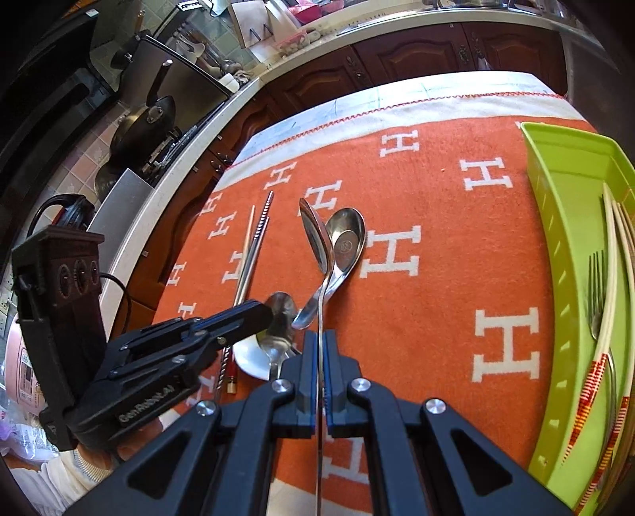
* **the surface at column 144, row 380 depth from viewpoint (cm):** 8.4
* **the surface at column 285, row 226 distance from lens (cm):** 26.1
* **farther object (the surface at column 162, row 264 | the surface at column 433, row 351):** surface at column 162, row 264
